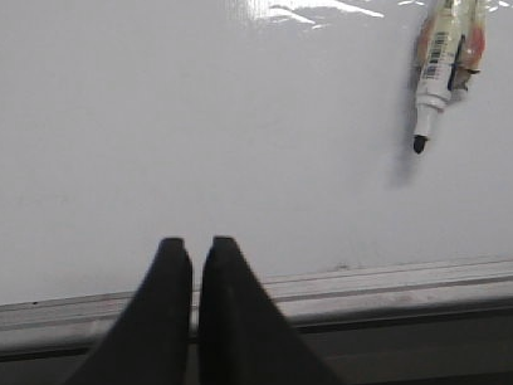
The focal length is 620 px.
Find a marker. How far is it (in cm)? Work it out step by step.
Position in the image: (452, 35)
Edge pixels: (428, 13), (483, 29)
Size in the image = √((483 − 428)² + (29 − 13)²) = 57 px
Physical size ≈ 2.6 cm
Distance = focal length × physical size ÷ size in the image = 620 × 2.6 ÷ 57 = 28.3 cm
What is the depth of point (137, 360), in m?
0.074
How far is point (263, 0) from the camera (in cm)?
32.4
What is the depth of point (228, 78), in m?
0.313
